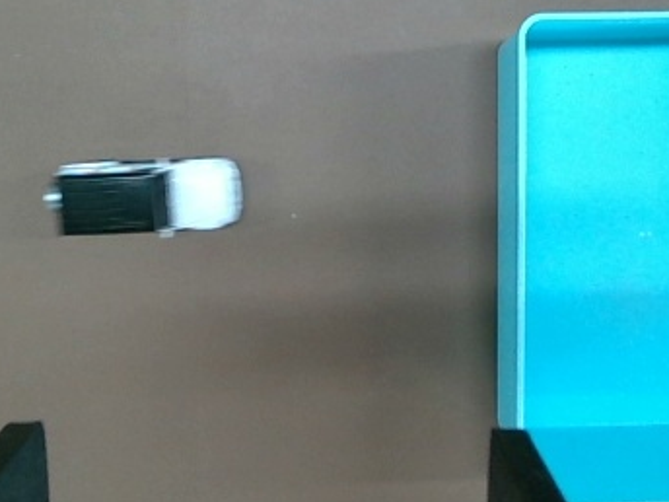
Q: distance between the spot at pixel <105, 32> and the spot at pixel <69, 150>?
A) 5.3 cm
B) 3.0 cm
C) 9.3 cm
C
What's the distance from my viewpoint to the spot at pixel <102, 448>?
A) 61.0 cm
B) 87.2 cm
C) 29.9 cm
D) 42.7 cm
A
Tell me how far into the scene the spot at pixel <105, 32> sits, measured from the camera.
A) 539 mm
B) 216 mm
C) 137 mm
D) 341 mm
A
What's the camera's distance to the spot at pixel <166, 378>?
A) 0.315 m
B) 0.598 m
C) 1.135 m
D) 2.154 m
B
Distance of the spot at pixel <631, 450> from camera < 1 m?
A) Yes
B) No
A
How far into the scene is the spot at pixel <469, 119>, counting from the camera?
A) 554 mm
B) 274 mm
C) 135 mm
A
